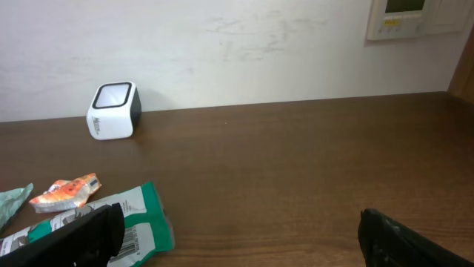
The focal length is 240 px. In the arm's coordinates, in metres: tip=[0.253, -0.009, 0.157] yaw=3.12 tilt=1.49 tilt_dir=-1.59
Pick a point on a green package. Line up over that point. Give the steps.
Green package: at (149, 239)
Spot straight below the gripper: below the image
Error right in the image: about -0.109 m
Error up in the image: about 0.112 m
Image right, in the arm's axes = (cos(yaw), sin(yaw)) = (cos(3.12), sin(3.12)) = (-1.000, 0.022)
Image up, in the arm's axes = (-sin(yaw), cos(yaw)) = (-0.022, -1.000)
Move = error right * image right + error up * image up = -0.109 * (-1.000, 0.022) + 0.112 * (-0.022, -1.000) = (0.107, -0.114) m
New position = tip + move = (0.253, -0.009) + (0.107, -0.114) = (0.360, -0.123) m
Distance to move = sqrt(0.107^2 + (-0.114)^2) = 0.156 m
Lined up to begin with (within 0.02 m)? 0.156 >= 0.02, so no
